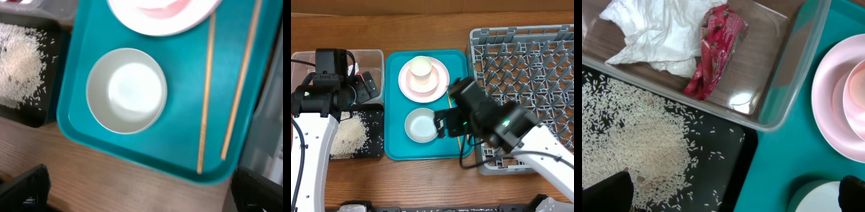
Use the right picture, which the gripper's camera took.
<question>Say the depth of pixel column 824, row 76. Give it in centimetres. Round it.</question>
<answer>about 31 centimetres</answer>
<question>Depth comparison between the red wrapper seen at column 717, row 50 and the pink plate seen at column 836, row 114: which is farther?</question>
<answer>the pink plate</answer>
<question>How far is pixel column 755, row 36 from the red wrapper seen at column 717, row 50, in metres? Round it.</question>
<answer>about 0.09 metres</answer>
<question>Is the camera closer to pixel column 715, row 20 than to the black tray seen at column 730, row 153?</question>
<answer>yes</answer>
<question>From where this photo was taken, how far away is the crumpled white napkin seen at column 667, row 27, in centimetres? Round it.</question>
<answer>about 27 centimetres</answer>
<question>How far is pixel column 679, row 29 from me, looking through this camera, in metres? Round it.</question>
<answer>about 0.27 metres</answer>
